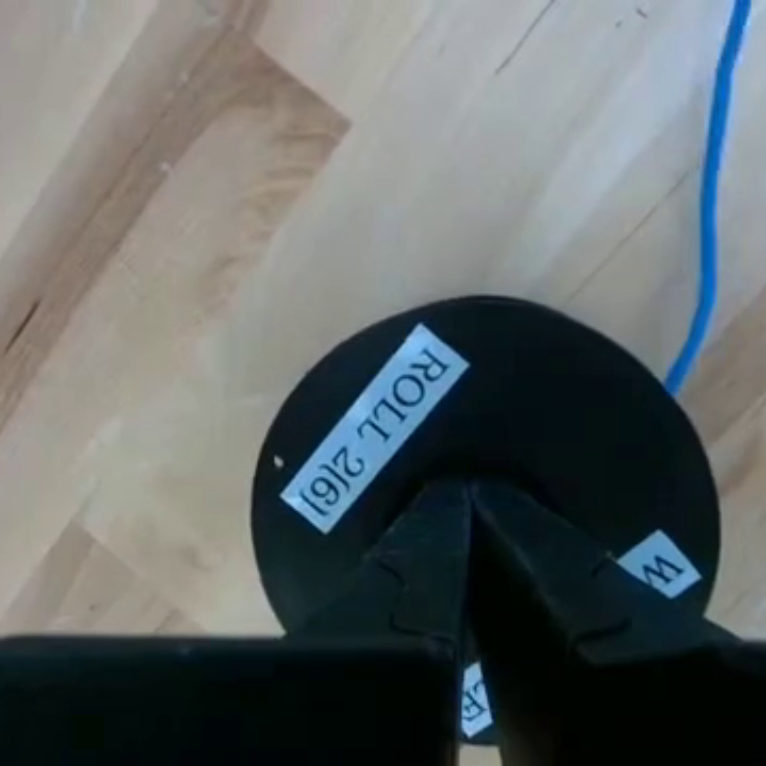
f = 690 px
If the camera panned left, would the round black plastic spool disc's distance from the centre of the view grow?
Yes.
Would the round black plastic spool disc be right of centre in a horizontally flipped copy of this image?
No.
